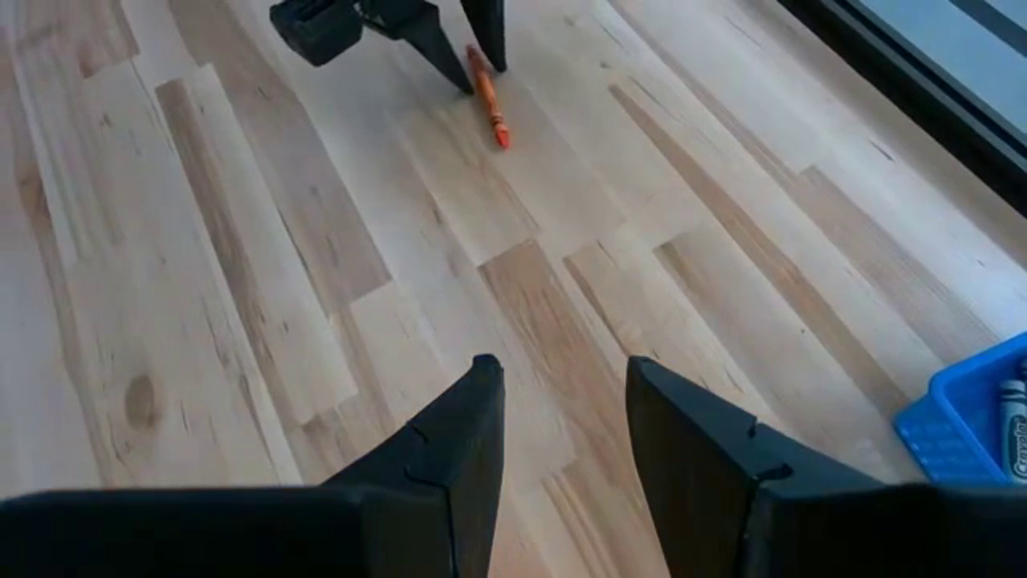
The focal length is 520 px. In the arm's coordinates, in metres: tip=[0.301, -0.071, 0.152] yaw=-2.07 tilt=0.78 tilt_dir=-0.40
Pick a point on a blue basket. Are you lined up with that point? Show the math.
Blue basket: at (947, 426)
Where the gripper would land if it went straight down: (578, 457)
Gap right in the picture ~ 0.148 m
Gap up in the picture ~ 0.006 m
Picture right, in the arm's axes = (cos(yaw), sin(yaw)) = (cos(-2.07), sin(-2.07)) = (-0.479, -0.878)
Picture up, in the arm's axes = (-sin(yaw), cos(yaw)) = (0.878, -0.479)
Move = gap right * picture right + gap up * picture up = 0.148 * (-0.479, -0.878) + 0.006 * (0.878, -0.479) = (-0.066, -0.133) m
New position = tip + move = (0.301, -0.071) + (-0.066, -0.133) = (0.235, -0.204) m
Length of the move = sqrt((-0.066)**2 + (-0.133)**2) = 0.148 m
Lined up (within 0.02 m)? 0.148 >= 0.02, so no
